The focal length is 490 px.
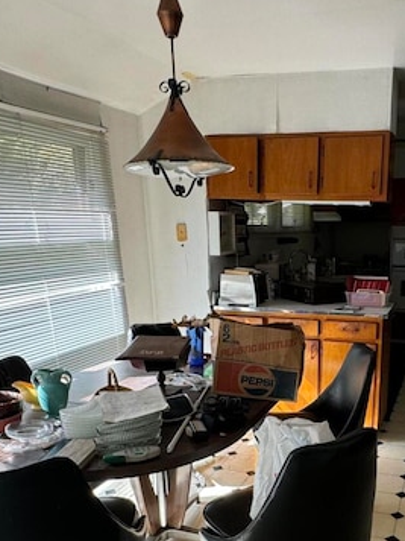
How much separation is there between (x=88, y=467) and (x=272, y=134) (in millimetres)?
3067

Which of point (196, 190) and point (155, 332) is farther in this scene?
point (196, 190)

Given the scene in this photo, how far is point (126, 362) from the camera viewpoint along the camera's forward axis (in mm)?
2601

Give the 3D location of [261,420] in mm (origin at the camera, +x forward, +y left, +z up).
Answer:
(2126, -270, -685)

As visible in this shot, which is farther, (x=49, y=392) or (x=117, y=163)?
(x=117, y=163)

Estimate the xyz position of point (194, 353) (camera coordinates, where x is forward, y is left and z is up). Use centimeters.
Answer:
(283, 3, -50)

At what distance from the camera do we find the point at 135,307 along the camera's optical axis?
4.40m

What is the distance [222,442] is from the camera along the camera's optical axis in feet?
6.21

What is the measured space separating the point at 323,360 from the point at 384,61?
216cm

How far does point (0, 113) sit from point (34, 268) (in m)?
0.91

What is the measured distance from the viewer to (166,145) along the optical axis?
2060mm

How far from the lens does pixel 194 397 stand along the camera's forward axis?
7.63ft

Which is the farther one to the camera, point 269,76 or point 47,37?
point 269,76

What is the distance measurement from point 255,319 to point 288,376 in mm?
1710

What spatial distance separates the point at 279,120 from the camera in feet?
13.4

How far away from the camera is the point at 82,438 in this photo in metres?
1.90

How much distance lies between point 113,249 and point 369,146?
2.13m

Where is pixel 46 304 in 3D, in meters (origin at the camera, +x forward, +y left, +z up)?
(3.61, 1.01, -0.29)

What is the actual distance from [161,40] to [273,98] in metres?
1.04

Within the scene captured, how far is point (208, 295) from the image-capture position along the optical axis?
429cm

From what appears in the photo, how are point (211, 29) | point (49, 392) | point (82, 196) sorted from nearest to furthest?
point (49, 392)
point (211, 29)
point (82, 196)

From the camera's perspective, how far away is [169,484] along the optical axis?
2506 mm

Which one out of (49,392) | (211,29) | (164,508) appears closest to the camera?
(49,392)
